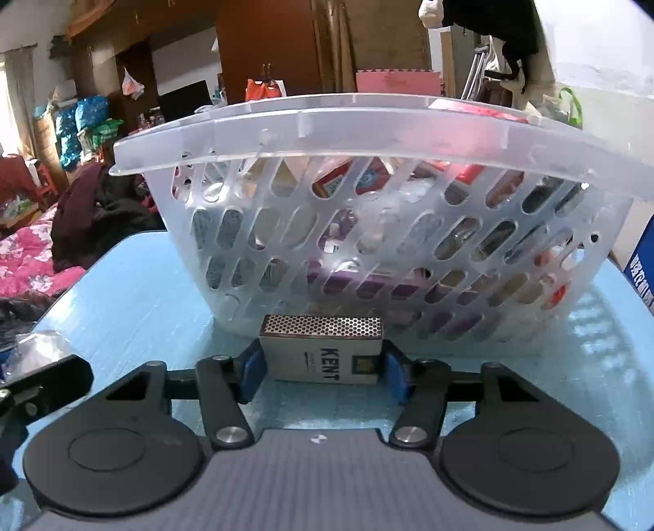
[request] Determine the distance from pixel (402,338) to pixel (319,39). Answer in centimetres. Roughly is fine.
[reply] 239
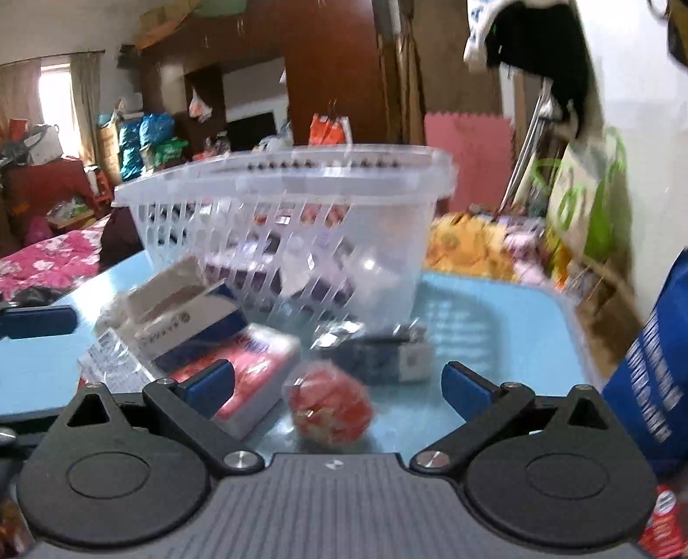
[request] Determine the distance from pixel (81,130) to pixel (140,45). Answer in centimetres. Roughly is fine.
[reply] 116
